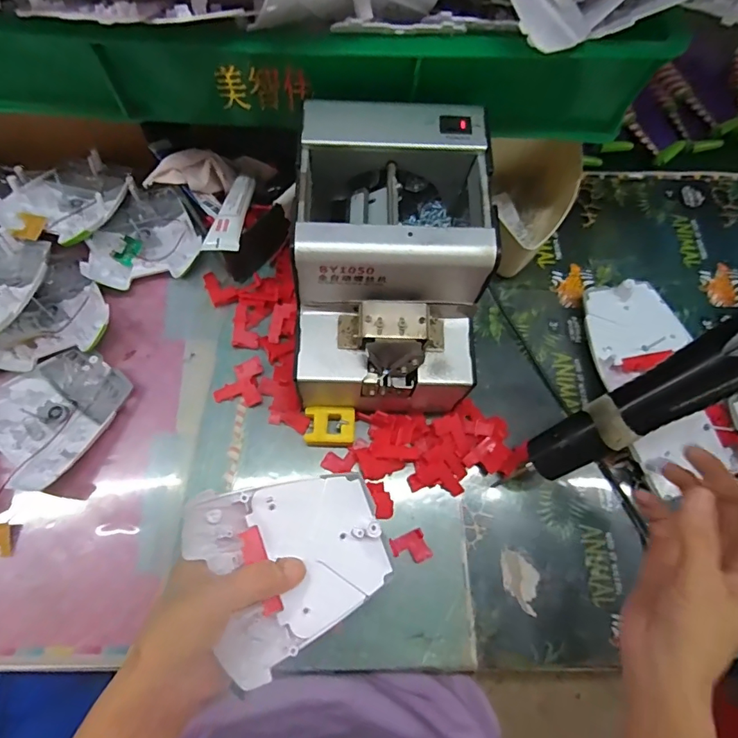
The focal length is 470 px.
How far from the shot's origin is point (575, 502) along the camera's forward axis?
383 millimetres

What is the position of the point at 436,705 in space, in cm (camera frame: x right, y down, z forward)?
(5.8, 29.3, 40.7)

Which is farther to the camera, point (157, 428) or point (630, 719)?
point (157, 428)

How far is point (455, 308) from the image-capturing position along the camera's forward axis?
1.112 feet

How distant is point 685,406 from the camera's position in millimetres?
303

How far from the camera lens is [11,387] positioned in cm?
36.7

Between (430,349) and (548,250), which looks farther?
(548,250)

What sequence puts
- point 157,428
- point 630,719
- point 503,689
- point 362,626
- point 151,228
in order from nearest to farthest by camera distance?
point 630,719 → point 362,626 → point 157,428 → point 151,228 → point 503,689

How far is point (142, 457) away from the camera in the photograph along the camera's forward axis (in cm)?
37.4

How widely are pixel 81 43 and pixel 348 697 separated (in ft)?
1.74

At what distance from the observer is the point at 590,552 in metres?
0.37

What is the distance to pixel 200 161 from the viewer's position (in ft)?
1.30

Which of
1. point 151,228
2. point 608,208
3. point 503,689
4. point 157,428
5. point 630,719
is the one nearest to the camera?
point 630,719

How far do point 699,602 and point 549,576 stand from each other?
0.12 meters

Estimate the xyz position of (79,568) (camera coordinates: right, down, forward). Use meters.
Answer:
(-0.217, 0.150, 0.339)

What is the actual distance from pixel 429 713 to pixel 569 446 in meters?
0.26

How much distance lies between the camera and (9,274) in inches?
14.78

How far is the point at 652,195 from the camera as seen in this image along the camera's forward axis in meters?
0.49

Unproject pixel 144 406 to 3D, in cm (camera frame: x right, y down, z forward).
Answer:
(-18.9, 3.2, 38.7)

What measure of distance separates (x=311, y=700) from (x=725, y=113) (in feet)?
2.31

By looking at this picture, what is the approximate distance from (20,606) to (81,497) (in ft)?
0.27

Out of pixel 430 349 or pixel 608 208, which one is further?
pixel 608 208

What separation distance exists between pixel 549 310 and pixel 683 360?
149 millimetres
